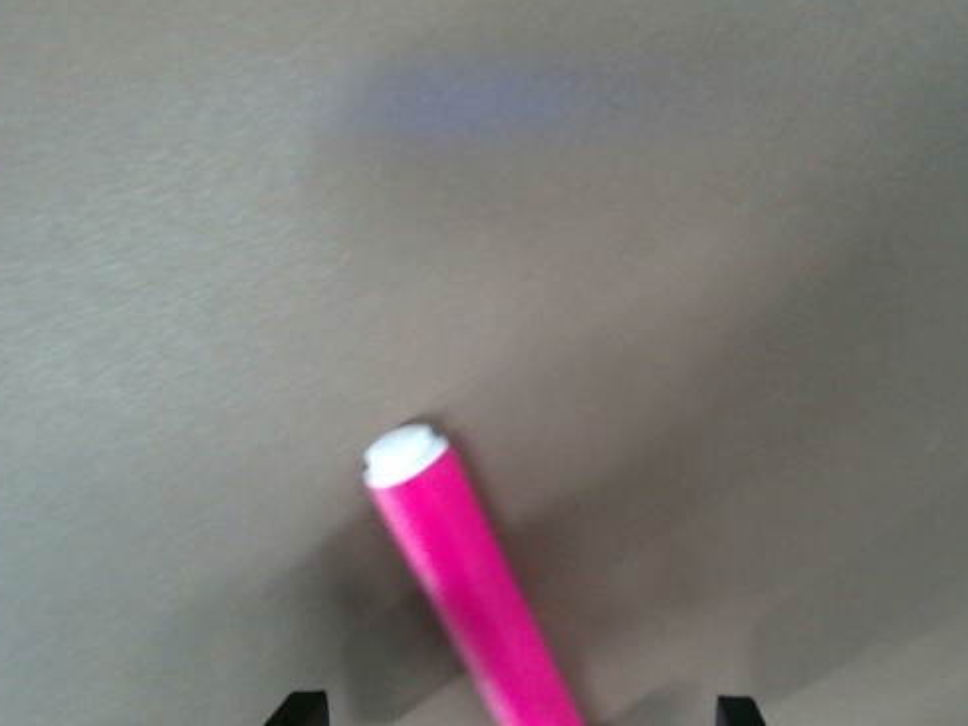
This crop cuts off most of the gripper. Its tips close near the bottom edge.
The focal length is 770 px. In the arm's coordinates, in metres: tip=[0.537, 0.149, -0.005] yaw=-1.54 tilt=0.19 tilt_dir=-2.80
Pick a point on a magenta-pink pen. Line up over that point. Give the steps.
Magenta-pink pen: at (413, 475)
Spot straight below the gripper: (529, 722)
Error right in the picture ≈ -0.019 m
Error up in the picture ≈ 0.061 m
Picture right, in the arm's axes = (cos(yaw), sin(yaw)) = (cos(-1.54), sin(-1.54)) = (0.031, -1.000)
Picture up, in the arm's axes = (-sin(yaw), cos(yaw)) = (1.000, 0.031)
Move = error right * picture right + error up * picture up = -0.019 * (0.031, -1.000) + 0.061 * (1.000, 0.031) = (0.060, 0.021) m
New position = tip + move = (0.537, 0.149) + (0.060, 0.021) = (0.597, 0.170) m
Length of the move = sqrt(0.060^2 + 0.021^2) = 0.064 m
Lined up before the move (within 0.02 m)? 0.064 >= 0.02, so no
